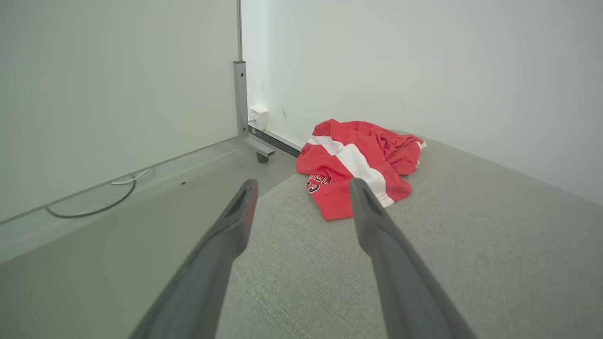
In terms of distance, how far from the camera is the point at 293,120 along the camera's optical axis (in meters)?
0.905

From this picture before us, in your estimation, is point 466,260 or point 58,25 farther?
point 58,25

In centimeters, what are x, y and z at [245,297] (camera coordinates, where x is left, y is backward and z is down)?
(5.4, -21.2, 11.2)

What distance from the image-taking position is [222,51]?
71.1cm

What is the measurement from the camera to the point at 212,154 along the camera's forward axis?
0.907m

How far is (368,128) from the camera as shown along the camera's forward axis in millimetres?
410

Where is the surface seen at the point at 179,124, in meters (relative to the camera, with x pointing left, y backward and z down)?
(0.388, -0.705, -0.176)

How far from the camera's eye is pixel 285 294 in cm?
21.1

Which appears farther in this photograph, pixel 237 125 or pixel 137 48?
pixel 237 125

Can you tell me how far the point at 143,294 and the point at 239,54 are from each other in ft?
2.428

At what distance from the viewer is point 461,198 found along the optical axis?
0.311 metres

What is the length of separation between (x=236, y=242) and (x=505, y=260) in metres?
0.292

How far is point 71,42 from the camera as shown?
1.475ft

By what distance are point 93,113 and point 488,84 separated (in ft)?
3.118

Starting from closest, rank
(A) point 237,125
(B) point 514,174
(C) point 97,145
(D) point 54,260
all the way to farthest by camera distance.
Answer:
(B) point 514,174, (D) point 54,260, (C) point 97,145, (A) point 237,125

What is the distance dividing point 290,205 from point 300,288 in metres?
0.108

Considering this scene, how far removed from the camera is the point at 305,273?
0.223 metres

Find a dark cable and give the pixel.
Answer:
[95, 212]
